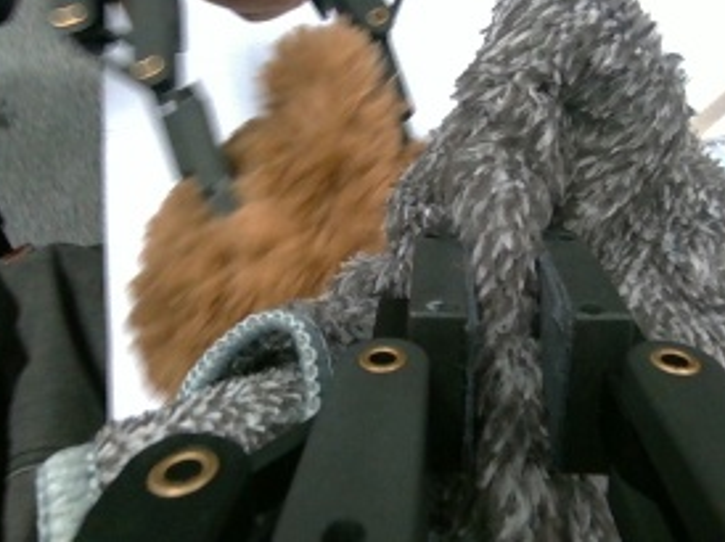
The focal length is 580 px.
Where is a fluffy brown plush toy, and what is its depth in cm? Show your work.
Pixel: (321, 154)
Endpoints: (153, 389), (383, 72)
Size in pixels = sqrt((383 - 153)^2 + (389 - 72)^2) = 392 px
Physical size ≈ 11.1 cm
Depth = focal length * physical size / size in pixels = 580 * 11.1 / 392 = 16.4 cm
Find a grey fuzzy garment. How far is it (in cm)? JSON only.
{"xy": [511, 165], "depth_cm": 10.0}
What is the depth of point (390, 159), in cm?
16.4
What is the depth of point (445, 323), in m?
0.078
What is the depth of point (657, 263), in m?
0.116
